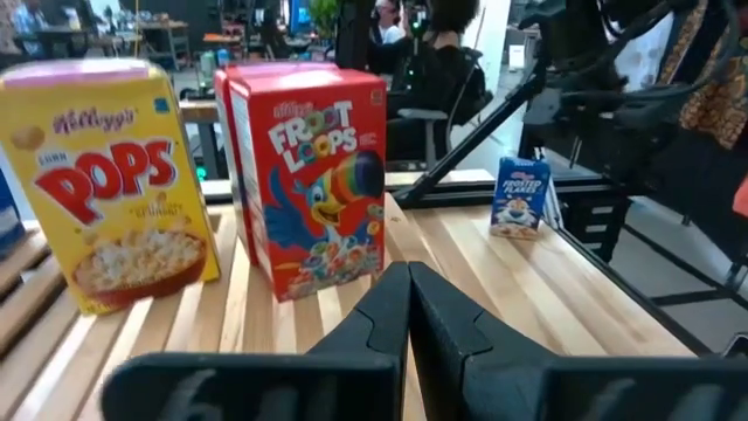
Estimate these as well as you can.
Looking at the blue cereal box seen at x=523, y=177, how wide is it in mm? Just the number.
77
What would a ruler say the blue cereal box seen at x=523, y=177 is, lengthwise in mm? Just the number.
128
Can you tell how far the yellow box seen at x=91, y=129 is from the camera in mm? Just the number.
180
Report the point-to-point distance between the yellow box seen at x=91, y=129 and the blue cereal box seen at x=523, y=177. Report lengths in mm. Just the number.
534
